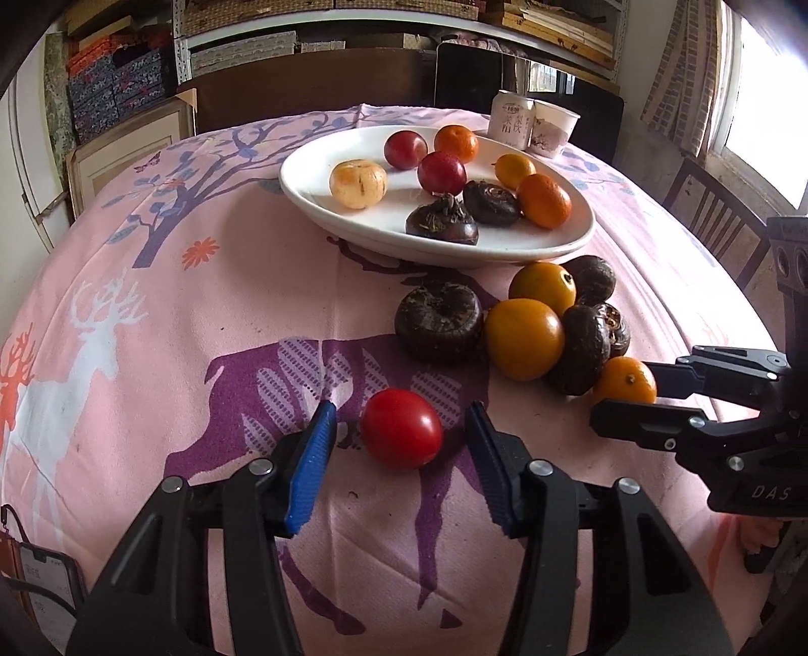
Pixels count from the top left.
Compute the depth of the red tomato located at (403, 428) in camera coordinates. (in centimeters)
In this image, the depth of the red tomato located at (403, 428) is roughly 10 cm.

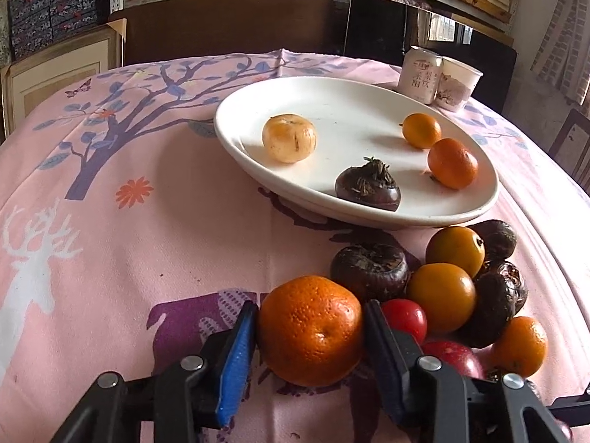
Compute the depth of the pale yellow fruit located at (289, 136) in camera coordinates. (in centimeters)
In this image, the depth of the pale yellow fruit located at (289, 136) is roughly 20 cm.

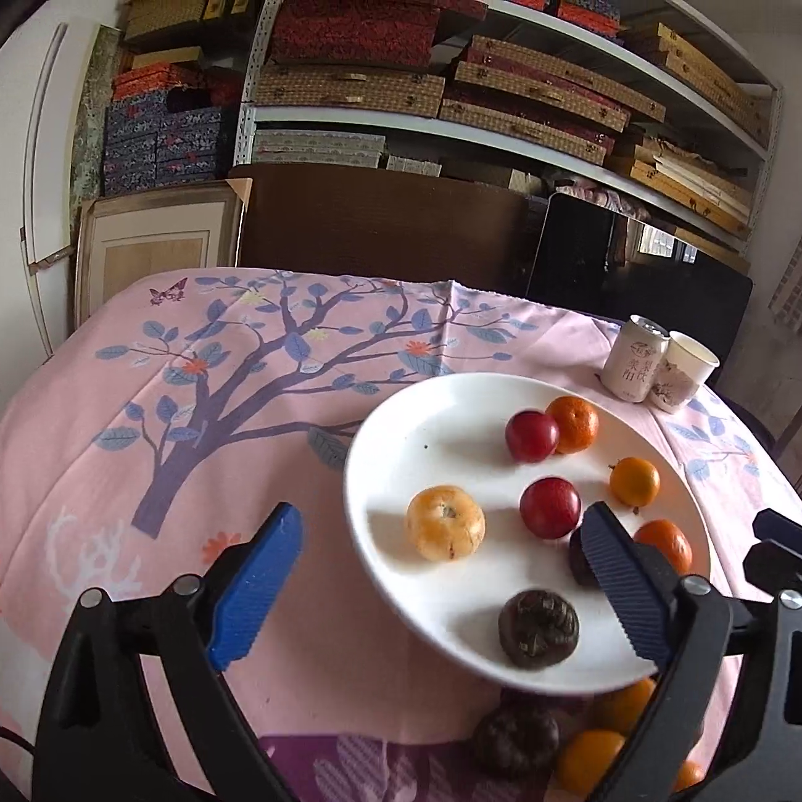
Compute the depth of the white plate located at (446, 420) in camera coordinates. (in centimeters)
In this image, the depth of the white plate located at (446, 420) is roughly 29 cm.

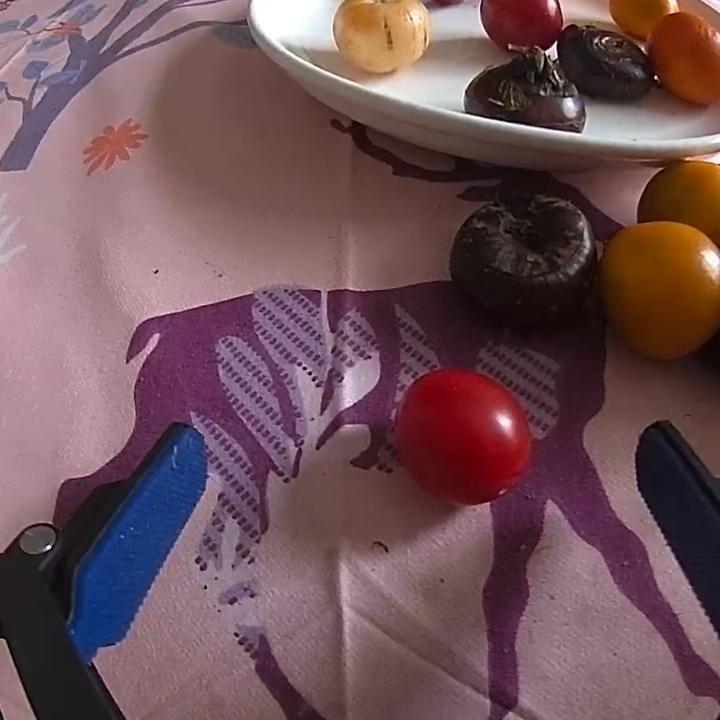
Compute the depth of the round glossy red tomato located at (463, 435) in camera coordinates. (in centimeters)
In this image, the depth of the round glossy red tomato located at (463, 435) is roughly 10 cm.

